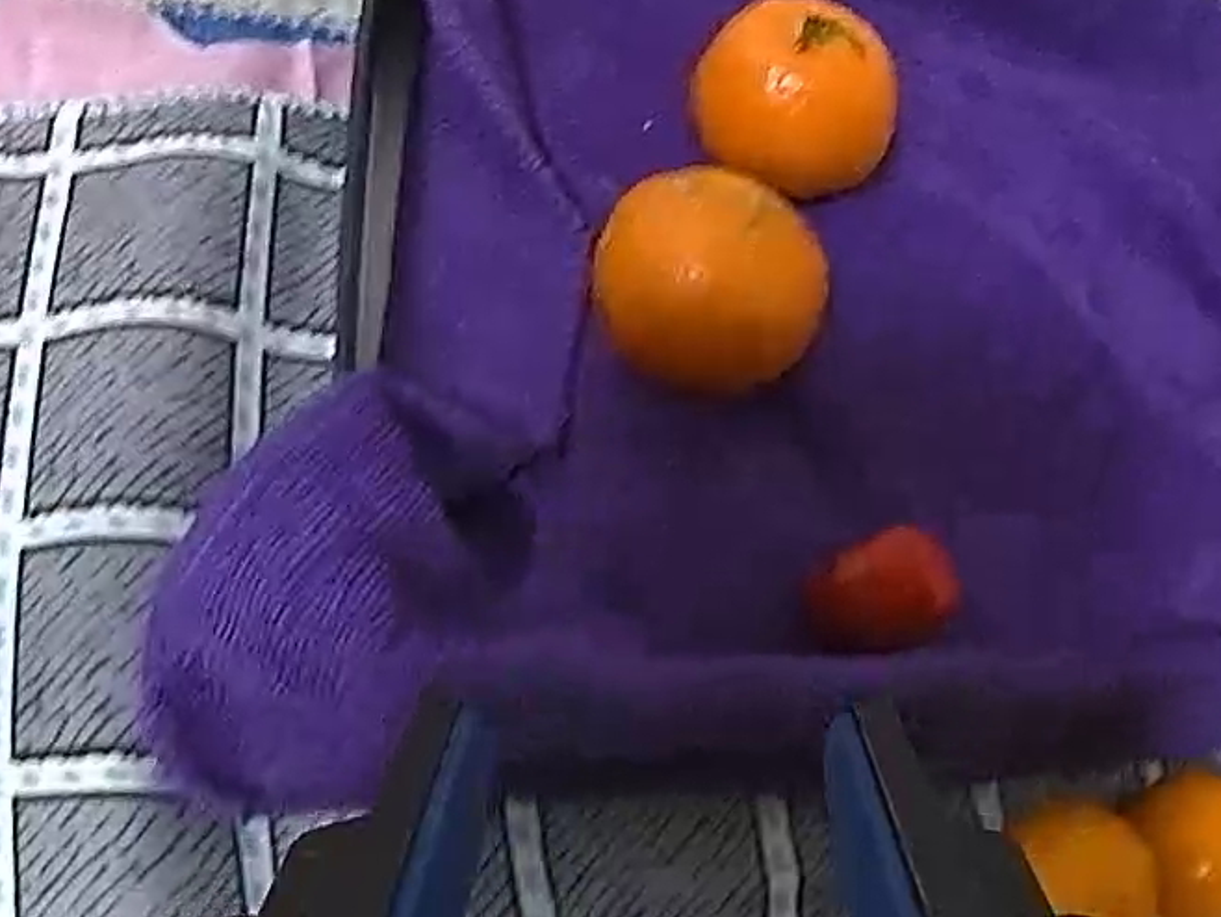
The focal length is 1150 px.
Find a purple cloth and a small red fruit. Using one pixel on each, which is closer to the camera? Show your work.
Purple cloth: pixel (1060, 364), depth ≈ 24.4 cm
Small red fruit: pixel (895, 591), depth ≈ 18.3 cm
Compare the depths: 18.3 < 24.4
Closer to the camera: small red fruit
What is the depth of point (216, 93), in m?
0.209
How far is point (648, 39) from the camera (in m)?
0.249
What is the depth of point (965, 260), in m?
0.248
